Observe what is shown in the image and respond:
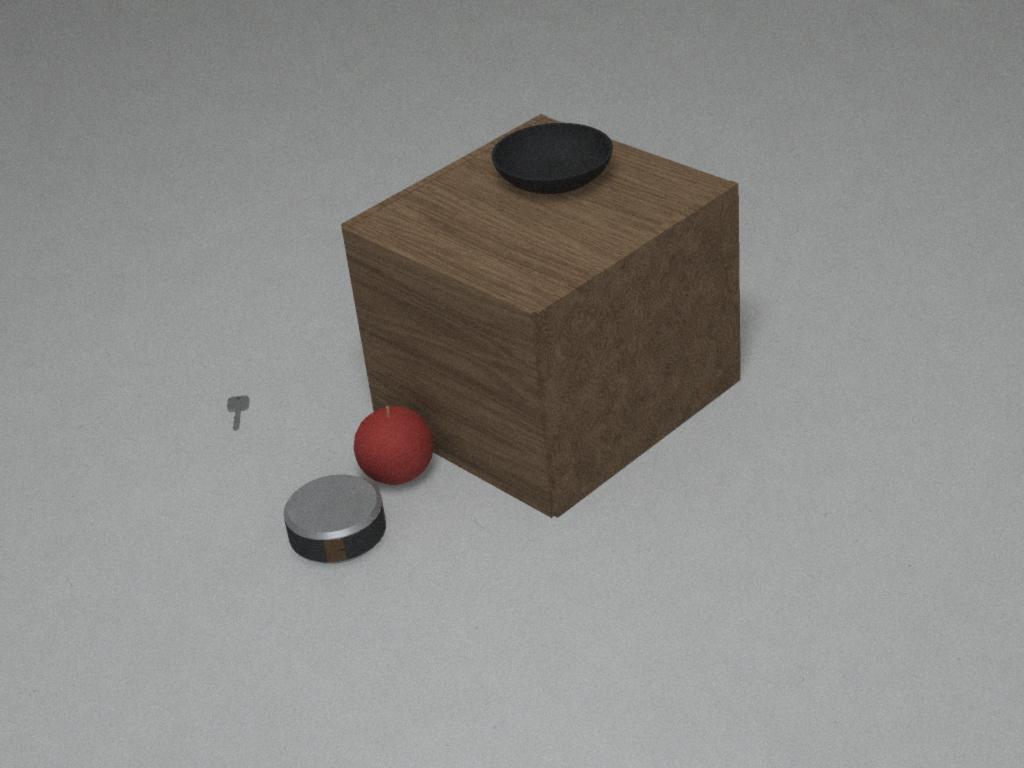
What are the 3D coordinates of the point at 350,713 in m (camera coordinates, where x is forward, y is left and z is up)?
(1.239, 0.123, -0.251)

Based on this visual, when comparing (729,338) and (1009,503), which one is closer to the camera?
(1009,503)

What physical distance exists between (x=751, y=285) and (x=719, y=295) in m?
0.22

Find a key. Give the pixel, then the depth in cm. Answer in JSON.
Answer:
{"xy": [237, 407], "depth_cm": 157.3}

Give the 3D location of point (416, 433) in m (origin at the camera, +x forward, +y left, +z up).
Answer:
(1.428, 0.084, -0.043)

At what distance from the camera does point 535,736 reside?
3.948 ft

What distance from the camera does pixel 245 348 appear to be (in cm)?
166.3

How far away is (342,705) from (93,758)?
0.623 ft

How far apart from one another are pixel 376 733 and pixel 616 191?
1.694 feet

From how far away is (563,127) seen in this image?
1479mm

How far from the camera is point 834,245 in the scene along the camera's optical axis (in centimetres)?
172.2

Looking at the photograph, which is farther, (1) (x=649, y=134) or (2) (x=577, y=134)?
(1) (x=649, y=134)

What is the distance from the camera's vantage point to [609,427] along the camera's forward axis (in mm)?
1410

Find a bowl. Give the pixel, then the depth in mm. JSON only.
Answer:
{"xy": [552, 157], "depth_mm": 1478}

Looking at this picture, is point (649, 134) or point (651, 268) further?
point (649, 134)

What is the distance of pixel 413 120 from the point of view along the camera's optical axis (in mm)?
2055

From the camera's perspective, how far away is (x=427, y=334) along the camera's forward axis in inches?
55.26

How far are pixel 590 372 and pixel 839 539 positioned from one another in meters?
0.25

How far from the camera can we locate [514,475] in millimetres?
1413
